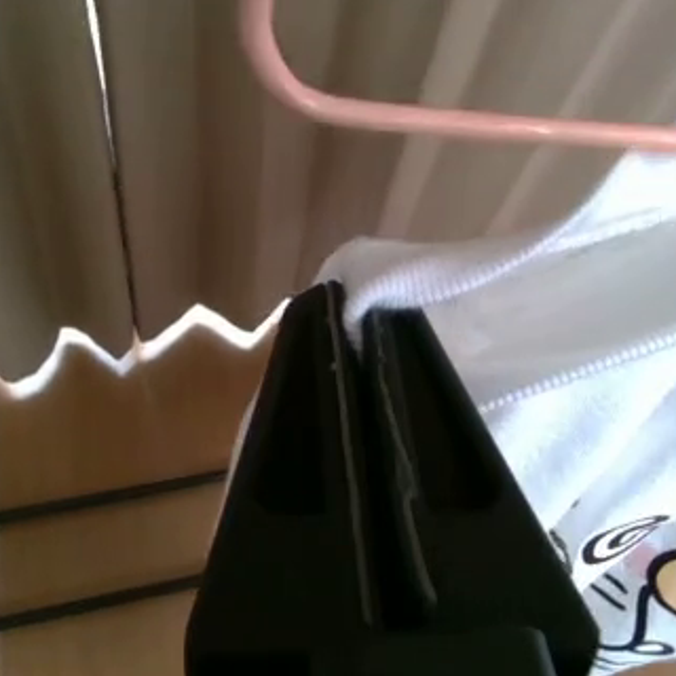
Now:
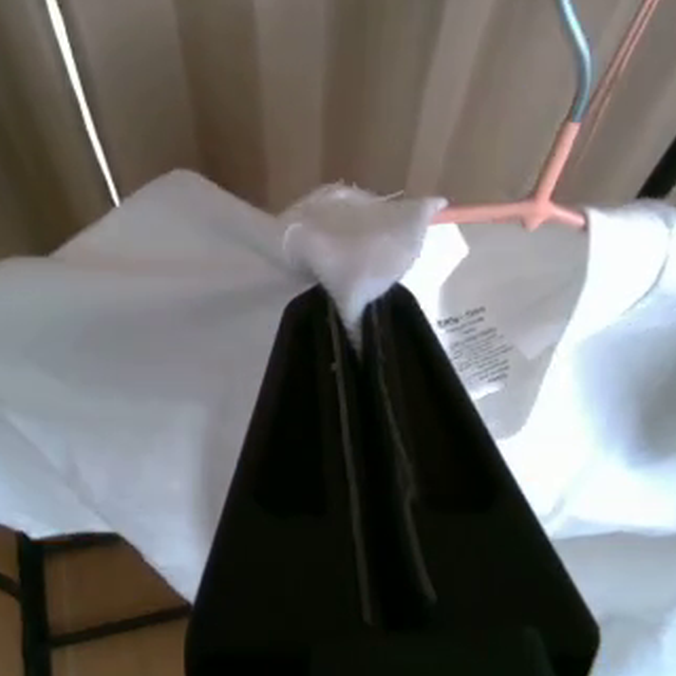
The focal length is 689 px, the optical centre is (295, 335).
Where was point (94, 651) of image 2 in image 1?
[29, 638]
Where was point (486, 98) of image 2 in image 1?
[524, 6]
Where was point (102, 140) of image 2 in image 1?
out of view
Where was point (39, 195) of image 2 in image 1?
[13, 65]
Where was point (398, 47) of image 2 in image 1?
out of view
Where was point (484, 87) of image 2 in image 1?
out of view
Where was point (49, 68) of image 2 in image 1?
out of view
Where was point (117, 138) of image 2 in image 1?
out of view
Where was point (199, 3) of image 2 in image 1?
out of view
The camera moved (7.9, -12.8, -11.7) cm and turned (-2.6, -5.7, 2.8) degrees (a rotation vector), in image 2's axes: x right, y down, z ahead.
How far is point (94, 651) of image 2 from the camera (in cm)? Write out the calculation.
In image 1: (29, 638)
Lens distortion: small
Corrected for the turn = (29, 638) rotated by (2.6, 5.7, -2.8) degrees = (123, 603)
Parallax in y = 603 - 651 = -48 px
Pixels from centre = 603 - 335 = 268 px
Depth = (focal length * move down - pixels from centre * move ahead) / parallax = (689 * (-12.8) - 268 * (-11.7)) / (-48) = (-8819.2 - (-3135.6)) / (-48) = -5683.6 / (-48) = 118.4 cm
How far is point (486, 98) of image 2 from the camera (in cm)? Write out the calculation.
In image 1: (524, 6)
Lens distortion: small
Corrected for the turn = (524, 6) rotated by (2.6, 5.7, -2.8) degrees = (591, -60)
Parallax in y = -60 - 98 = -158 px
Pixels from centre = -60 - 335 = -395 px
Depth = (focal length * move down - pixels from centre * move ahead) / parallax = (689 * (-12.8) - (-395) * (-11.7)) / (-158) = (-8819.2 - 4621.5) / (-158) = -13440.7 / (-158) = 85.1 cm
